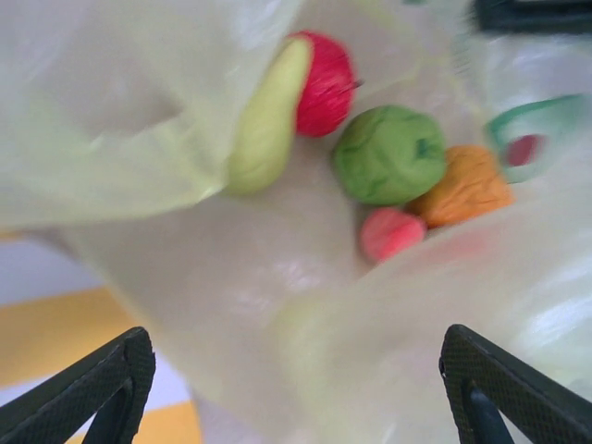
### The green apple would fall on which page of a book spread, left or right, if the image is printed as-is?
Right.

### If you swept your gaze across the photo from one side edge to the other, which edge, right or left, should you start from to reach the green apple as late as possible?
Left.

